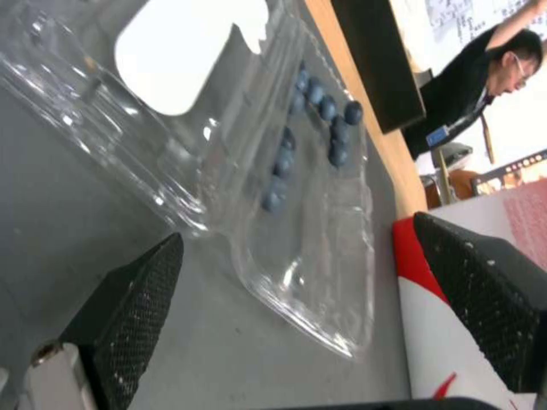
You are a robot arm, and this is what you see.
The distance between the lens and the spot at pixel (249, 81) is 0.207 meters.
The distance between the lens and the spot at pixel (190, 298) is 0.132 meters.
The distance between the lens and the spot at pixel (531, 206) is 0.316 meters.
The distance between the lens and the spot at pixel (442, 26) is 2.304 meters.
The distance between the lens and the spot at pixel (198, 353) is 0.129 meters.
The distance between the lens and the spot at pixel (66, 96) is 0.107 meters.
